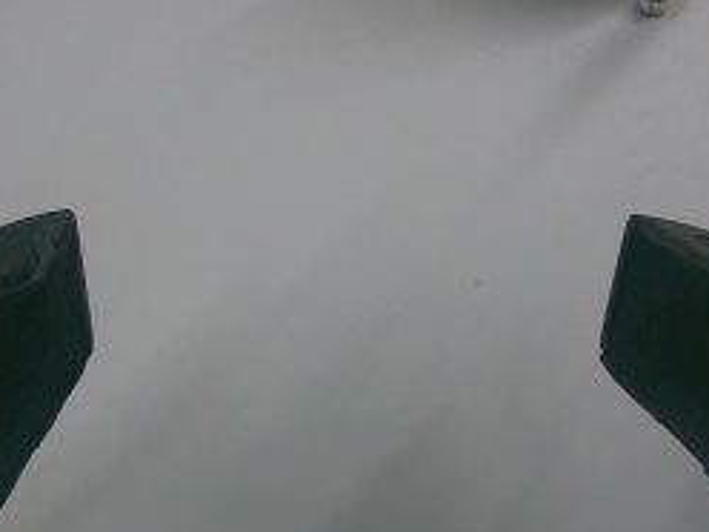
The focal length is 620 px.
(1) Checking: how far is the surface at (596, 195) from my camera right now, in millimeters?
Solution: 184 mm
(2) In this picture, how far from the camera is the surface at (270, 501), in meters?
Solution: 0.139 m
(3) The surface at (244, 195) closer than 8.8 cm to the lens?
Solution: No
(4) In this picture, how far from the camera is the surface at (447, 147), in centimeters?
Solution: 20.3 cm
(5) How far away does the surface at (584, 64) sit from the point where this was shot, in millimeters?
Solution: 220 mm
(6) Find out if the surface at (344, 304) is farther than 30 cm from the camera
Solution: No
